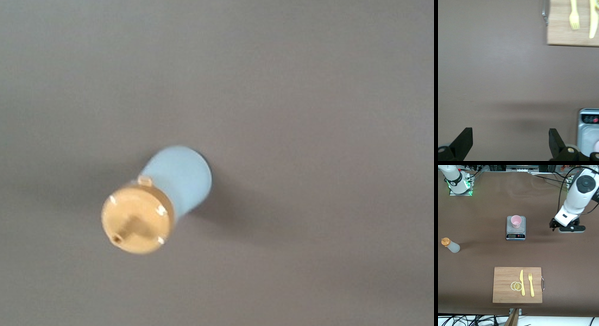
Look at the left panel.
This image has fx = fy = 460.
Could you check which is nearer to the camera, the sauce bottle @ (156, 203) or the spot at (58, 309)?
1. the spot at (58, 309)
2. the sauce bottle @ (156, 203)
2. the sauce bottle @ (156, 203)
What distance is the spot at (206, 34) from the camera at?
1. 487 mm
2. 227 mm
1. 487 mm
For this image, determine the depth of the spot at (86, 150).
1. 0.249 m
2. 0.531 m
2. 0.531 m
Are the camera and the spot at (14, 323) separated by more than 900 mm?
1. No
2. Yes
1. No
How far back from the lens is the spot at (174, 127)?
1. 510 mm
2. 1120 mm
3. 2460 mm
1. 510 mm
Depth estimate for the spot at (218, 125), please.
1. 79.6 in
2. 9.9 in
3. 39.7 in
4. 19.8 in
4. 19.8 in
